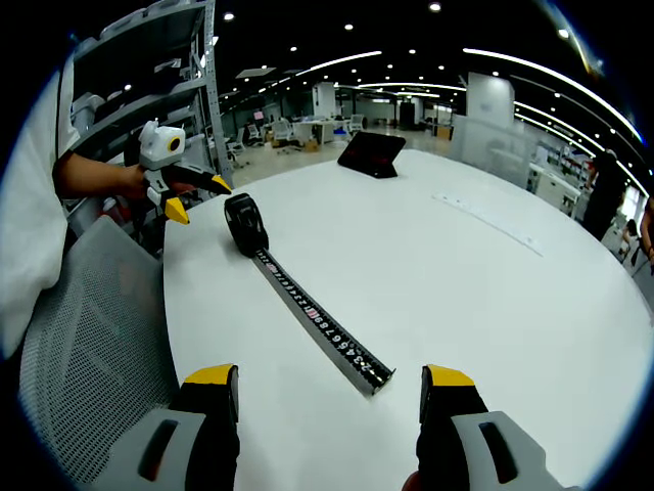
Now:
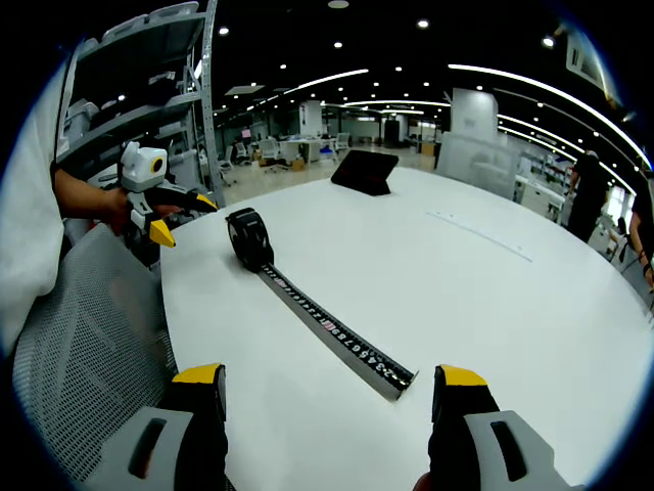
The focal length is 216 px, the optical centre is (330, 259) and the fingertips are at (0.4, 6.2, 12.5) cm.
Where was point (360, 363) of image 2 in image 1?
[337, 355]
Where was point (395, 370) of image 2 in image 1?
[372, 365]
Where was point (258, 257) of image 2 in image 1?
[252, 242]
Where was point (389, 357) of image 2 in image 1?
[368, 351]
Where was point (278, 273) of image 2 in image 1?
[271, 258]
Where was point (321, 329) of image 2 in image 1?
[304, 317]
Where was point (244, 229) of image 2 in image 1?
[238, 215]
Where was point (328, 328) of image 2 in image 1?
[311, 316]
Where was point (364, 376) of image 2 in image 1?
[342, 369]
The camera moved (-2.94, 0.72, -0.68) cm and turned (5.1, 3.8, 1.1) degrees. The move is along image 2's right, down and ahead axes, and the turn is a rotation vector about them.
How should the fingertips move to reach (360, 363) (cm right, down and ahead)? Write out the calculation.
In image 1: (337, 355)
Lens distortion: small
With the camera's turn undone = (337, 355) rotated by (-5.1, -3.8, -1.1) degrees = (325, 379)
Shift in x = 325 - 360 = -35 px
Pixels from centre = 325 - 330 = -5 px
Depth = (focal length * move right - pixels from centre * move ahead) / shift = (216 * (-2.94) - (-5) * (-0.68)) / (-35) = (-635.04 - 3.4) / (-35) = -638.44 / (-35) = 18.2 cm
Right of the camera ~ 2.7 cm
Down from the camera ~ 9.6 cm
Offset = (right, down, depth) - fingertips = (2.7, 9.6, 18.2) - (0.4, 6.2, 12.5) = (2.3, 3.4, 5.7) cm
If I closed now, would that point be between the fingertips? no
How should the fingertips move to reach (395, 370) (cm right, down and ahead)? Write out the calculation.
In image 1: (372, 365)
Lens distortion: too large to triangulate
Depth ~ 16.6 cm
Right of the camera ~ 5.7 cm
Down from the camera ~ 9.8 cm
Offset = (right, down, depth) - fingertips = (5.7, 9.8, 16.6) - (0.4, 6.2, 12.5) = (5.3, 3.6, 4.1) cm
If I closed now, would that point be between the fingertips? no
